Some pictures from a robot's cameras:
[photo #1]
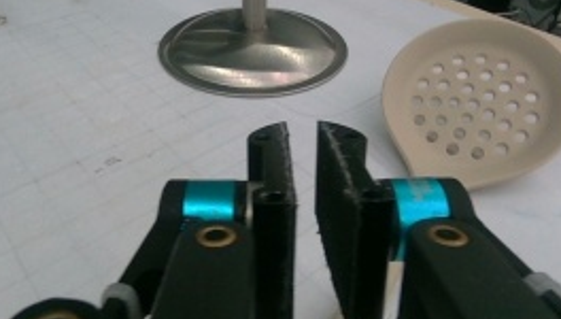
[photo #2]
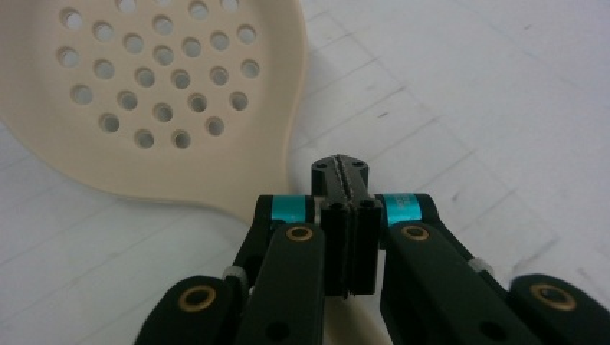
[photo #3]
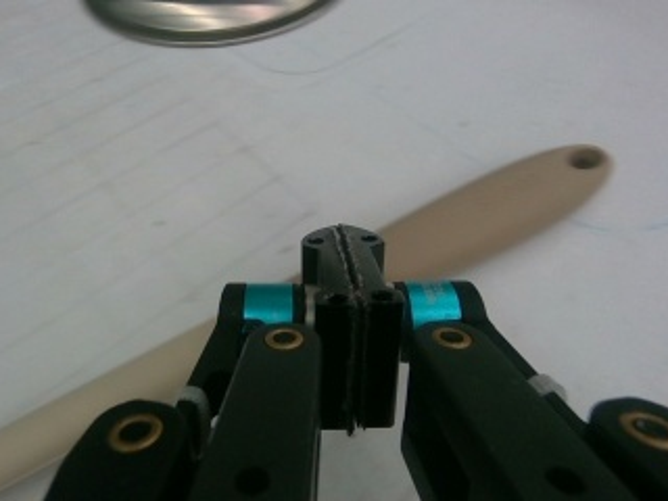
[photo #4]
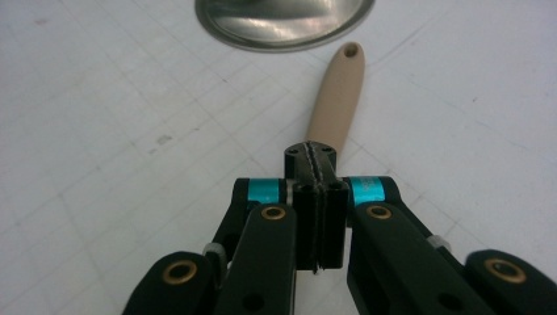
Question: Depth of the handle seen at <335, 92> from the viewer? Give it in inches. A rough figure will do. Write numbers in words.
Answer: seven inches

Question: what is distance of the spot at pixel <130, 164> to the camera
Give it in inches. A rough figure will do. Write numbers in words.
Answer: seven inches

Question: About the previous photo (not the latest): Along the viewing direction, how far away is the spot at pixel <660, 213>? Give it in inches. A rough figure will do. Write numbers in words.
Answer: six inches

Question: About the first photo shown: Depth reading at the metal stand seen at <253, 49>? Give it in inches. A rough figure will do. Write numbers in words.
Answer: fourteen inches

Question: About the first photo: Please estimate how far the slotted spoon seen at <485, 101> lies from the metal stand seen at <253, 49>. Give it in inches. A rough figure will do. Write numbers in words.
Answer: seven inches

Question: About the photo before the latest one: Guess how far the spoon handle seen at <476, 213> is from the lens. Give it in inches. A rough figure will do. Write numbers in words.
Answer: six inches

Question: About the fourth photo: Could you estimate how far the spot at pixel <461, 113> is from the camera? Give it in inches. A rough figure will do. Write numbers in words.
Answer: six inches

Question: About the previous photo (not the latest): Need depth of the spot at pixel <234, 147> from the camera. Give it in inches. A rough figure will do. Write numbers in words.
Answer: seven inches

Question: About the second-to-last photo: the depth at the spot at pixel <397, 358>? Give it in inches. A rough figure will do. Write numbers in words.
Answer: three inches

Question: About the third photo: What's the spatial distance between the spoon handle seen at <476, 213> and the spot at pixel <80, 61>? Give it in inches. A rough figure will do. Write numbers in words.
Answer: seven inches

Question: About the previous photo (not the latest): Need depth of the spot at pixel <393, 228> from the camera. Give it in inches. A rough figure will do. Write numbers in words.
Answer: five inches

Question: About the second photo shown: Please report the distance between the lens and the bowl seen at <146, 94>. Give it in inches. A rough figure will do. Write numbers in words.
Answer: four inches

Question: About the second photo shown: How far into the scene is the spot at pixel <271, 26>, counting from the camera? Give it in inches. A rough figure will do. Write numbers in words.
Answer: four inches

